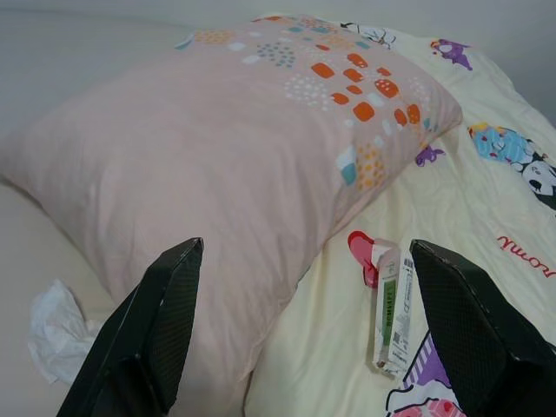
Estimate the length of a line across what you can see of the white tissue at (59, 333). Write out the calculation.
Actual size ≈ 6.0 cm
Opposite edges: (33, 360), (81, 313)
Apparent size = √((81 − 33)² + (360 − 313)²) = 67 px
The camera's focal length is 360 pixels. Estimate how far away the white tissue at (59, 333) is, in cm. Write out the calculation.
Depth = focal length × actual size / apparent size = 360 × 6.0 / 67 = 32.2 cm
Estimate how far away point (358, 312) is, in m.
0.383
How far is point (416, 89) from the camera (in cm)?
51.4
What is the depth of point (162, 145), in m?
0.340
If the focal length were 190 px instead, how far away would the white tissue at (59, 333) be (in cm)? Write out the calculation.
Depth = focal length × actual size / apparent size = 190 × 6.0 / 67 = 17.0 cm
